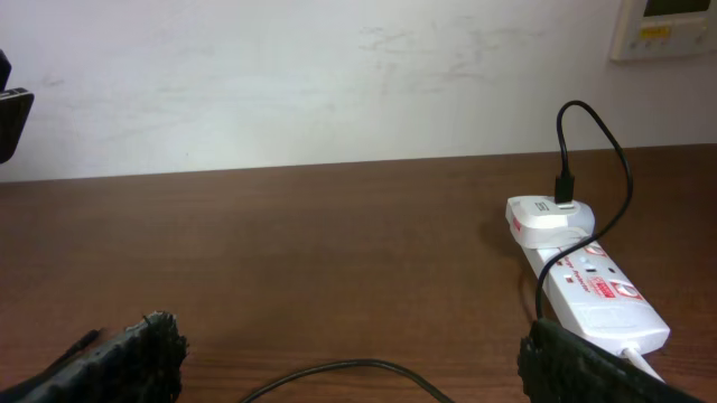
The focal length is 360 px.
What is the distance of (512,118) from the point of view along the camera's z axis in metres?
0.586

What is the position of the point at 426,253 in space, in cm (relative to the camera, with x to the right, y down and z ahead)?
(7.8, 5.9, 40.1)

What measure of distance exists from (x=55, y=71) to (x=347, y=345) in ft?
2.143

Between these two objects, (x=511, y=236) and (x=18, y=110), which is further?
(x=511, y=236)

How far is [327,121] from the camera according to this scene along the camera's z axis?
605 mm

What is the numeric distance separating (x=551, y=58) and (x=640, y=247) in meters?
0.309

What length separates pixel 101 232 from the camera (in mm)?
500

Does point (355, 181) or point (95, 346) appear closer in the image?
point (95, 346)

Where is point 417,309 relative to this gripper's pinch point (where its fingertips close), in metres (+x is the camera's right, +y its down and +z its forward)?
(0.056, 0.064, 0.234)

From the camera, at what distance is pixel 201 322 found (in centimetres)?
33.6

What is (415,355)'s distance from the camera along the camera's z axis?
287 mm

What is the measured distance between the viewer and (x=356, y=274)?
37.7 cm

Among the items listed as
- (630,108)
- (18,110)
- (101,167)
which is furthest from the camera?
(101,167)

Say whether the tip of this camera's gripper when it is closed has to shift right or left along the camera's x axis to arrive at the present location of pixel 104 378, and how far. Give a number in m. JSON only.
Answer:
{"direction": "left", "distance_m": 0.047}

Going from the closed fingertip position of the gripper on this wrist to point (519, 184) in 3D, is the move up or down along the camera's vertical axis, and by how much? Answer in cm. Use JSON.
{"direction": "up", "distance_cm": 5.8}

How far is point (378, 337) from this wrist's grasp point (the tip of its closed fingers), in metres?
0.226

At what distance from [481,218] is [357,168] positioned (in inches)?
9.29

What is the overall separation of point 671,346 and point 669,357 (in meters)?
0.013

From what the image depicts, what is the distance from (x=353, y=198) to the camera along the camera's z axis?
52.5 cm

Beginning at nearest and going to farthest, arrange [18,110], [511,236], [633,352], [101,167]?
[633,352]
[18,110]
[511,236]
[101,167]

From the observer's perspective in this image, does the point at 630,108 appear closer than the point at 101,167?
Yes

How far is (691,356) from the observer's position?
26.6 centimetres

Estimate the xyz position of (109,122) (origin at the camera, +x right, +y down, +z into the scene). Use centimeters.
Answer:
(-42.7, -13.5, 62.6)

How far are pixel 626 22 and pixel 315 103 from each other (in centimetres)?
46.2

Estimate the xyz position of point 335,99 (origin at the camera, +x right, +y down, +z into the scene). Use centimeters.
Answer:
(-3.2, -16.3, 58.7)

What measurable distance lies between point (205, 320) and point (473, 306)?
24.7 cm

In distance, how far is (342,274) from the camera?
0.379 m
